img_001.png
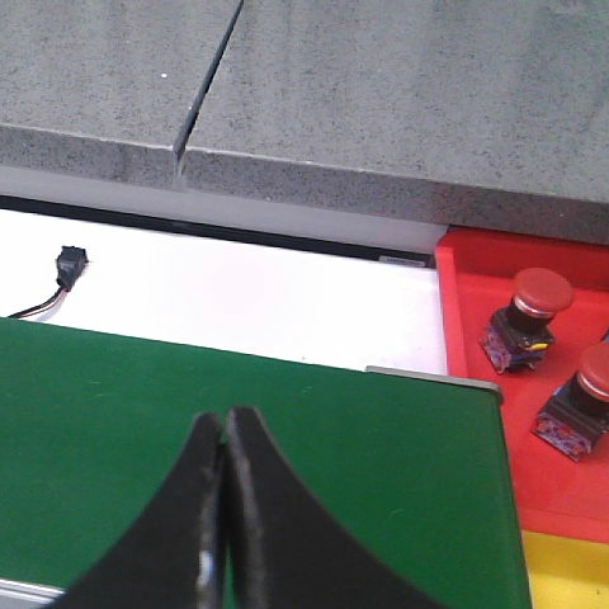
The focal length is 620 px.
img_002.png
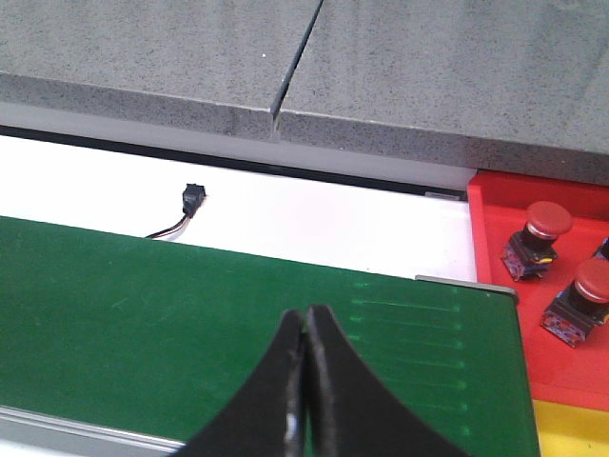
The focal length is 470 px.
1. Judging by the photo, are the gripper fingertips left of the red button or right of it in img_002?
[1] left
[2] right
[1]
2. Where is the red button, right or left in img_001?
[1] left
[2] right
[2]
